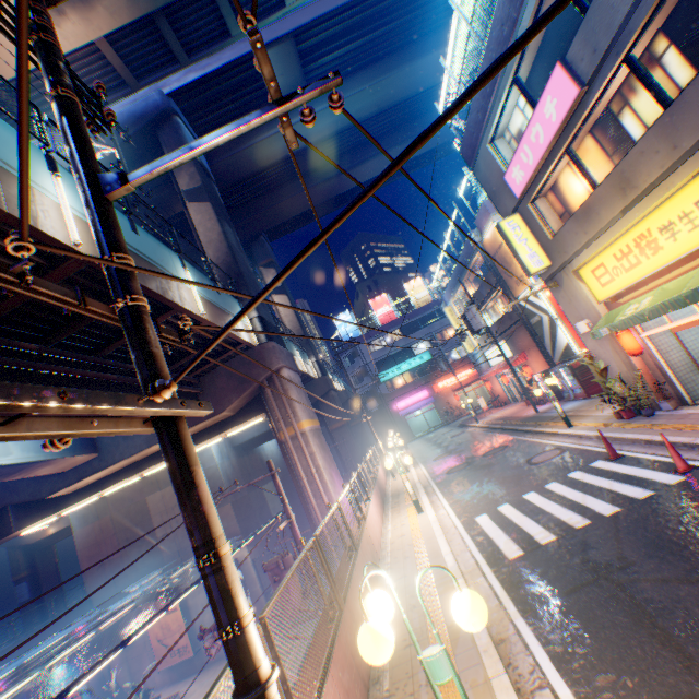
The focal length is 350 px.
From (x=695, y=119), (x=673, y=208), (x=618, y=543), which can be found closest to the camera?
(x=618, y=543)

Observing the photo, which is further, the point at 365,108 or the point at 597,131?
the point at 365,108

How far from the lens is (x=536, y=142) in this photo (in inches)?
432

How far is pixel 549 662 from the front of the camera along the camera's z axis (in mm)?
4555

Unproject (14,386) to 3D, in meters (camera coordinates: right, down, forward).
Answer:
(-1.29, 0.14, 1.34)

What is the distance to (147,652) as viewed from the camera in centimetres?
2430

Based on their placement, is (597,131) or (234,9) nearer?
(597,131)

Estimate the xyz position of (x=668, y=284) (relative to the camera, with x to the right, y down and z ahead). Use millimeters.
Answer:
(8312, -1691, 9094)

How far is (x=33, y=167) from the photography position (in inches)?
281

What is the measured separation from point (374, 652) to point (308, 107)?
4368 millimetres

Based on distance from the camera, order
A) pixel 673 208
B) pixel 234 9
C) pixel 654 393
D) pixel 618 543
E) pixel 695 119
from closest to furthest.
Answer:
1. pixel 618 543
2. pixel 695 119
3. pixel 673 208
4. pixel 654 393
5. pixel 234 9

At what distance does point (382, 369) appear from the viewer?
4938 centimetres

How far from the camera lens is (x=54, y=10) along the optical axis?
13.7 meters

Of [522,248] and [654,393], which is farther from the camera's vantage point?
[522,248]

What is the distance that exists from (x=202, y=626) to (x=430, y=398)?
40.1 m

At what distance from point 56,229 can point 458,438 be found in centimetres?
2745

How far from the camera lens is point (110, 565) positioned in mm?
25734

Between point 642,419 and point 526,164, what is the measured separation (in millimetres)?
9262

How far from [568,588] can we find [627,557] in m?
1.12

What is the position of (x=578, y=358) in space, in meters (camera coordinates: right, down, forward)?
(12.40, 0.50, 18.94)

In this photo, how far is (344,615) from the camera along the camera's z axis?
5613 millimetres

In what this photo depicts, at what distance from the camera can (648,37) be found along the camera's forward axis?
7.57 metres

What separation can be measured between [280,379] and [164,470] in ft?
53.9
